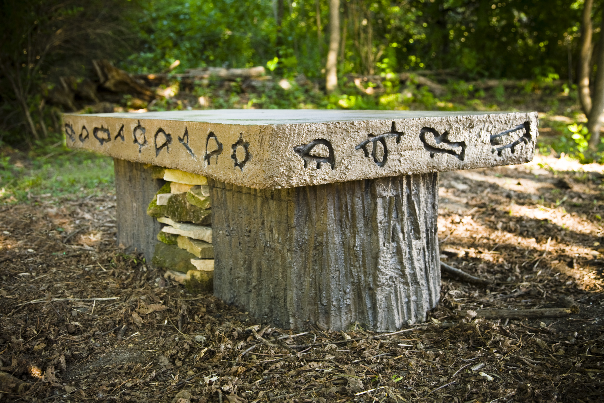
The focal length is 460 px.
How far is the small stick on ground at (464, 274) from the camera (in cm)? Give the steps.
Opposite edges: (440, 264), (490, 284)
Real span ≈ 30.2 cm
Span in the image = √((490 - 440)² + (284 - 264)²) = 54 px
Depth = focal length × real span / span in the image = 460 × 30.2 / 54 = 257.3 cm
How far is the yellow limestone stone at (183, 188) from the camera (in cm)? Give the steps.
Opposite edges: (170, 183), (192, 186)
Real span ≈ 12.4 cm
Span in the image = √((192 - 170)² + (186 - 183)²) = 22 px
Depth = focal length × real span / span in the image = 460 × 12.4 / 22 = 259.3 cm
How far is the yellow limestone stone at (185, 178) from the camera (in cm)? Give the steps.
Opposite edges: (164, 173), (207, 181)
Real span ≈ 23.2 cm
Span in the image = √((207 - 164)² + (181 - 173)²) = 44 px
Depth = focal length × real span / span in the image = 460 × 23.2 / 44 = 242.5 cm
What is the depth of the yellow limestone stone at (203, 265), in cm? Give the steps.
Opposite edges: (190, 262), (214, 263)
Real span ≈ 12.3 cm
Span in the image = √((214 - 190)² + (263 - 262)²) = 24 px
Depth = focal length × real span / span in the image = 460 × 12.3 / 24 = 235.8 cm
